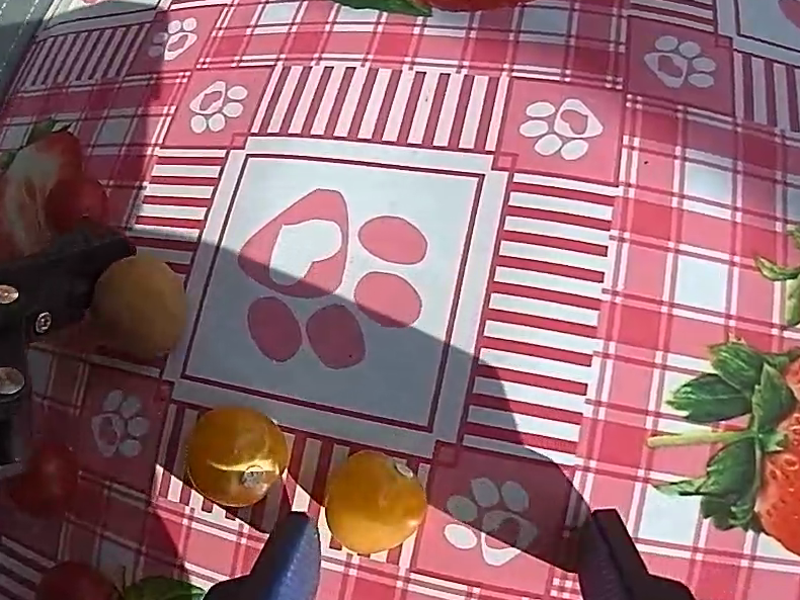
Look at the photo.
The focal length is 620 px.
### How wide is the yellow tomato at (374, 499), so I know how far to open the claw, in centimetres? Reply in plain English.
Width-wise, the yellow tomato at (374, 499) comes in at 2.0 centimeters.

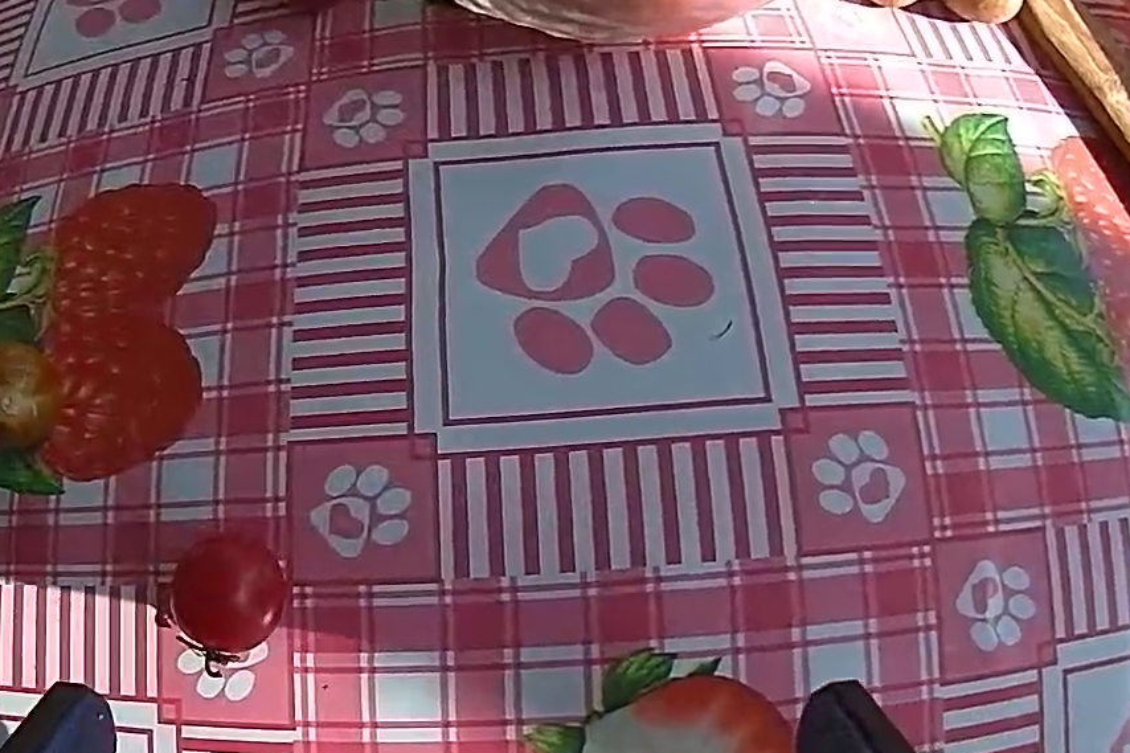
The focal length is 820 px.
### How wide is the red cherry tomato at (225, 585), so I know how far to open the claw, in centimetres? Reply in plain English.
Width-wise, the red cherry tomato at (225, 585) comes in at 2.1 centimeters.

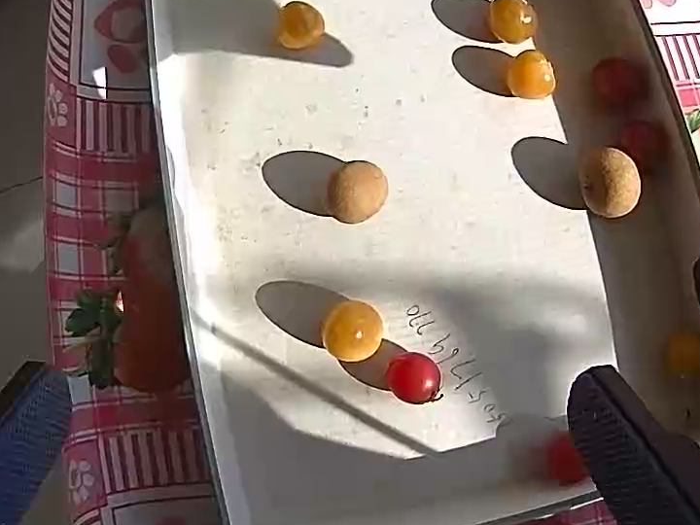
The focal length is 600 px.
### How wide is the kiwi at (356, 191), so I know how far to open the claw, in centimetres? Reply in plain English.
Width-wise, the kiwi at (356, 191) comes in at 2.4 centimeters.

